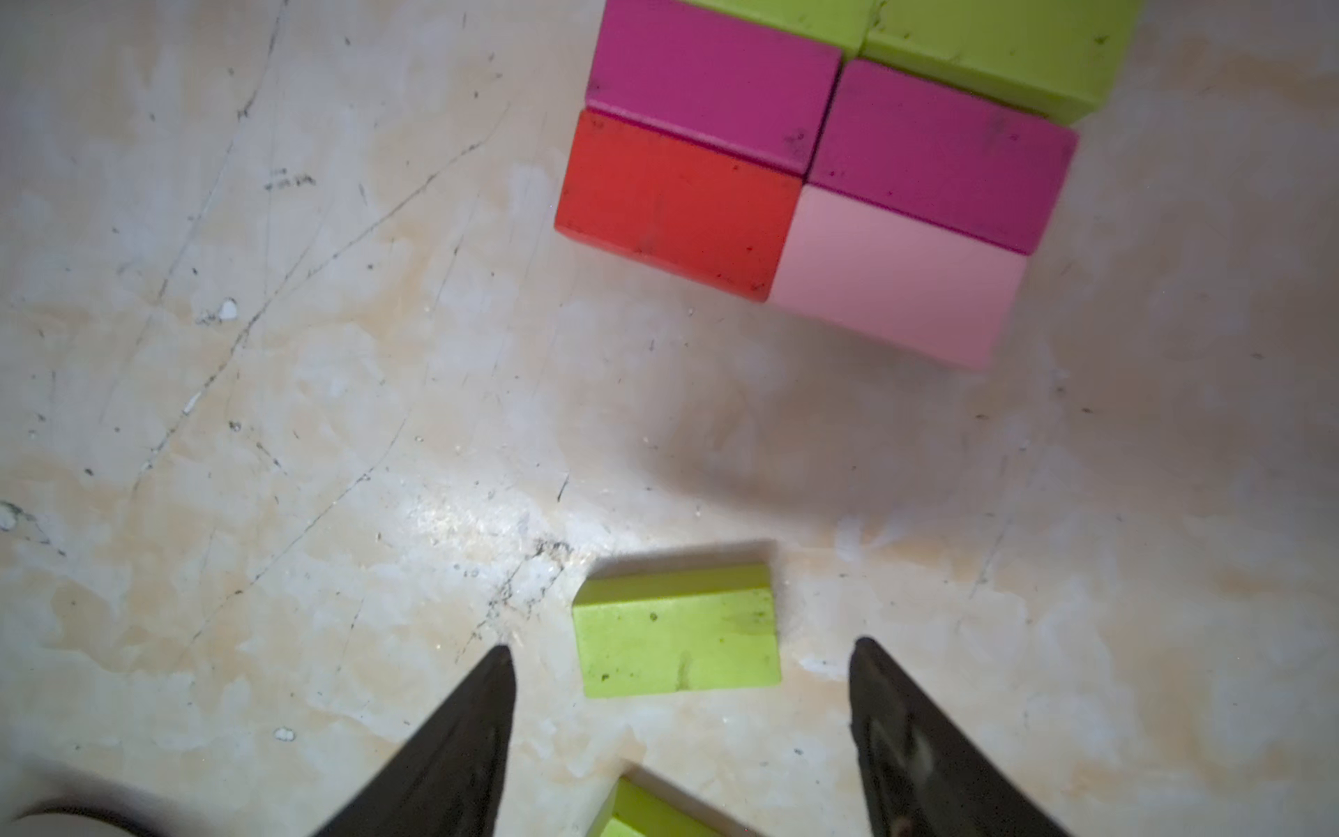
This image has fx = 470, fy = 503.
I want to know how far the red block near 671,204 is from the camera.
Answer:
~124 mm
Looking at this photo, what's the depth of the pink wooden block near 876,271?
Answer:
~123 mm
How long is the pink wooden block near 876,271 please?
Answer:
~59 mm
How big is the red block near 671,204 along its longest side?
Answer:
~60 mm
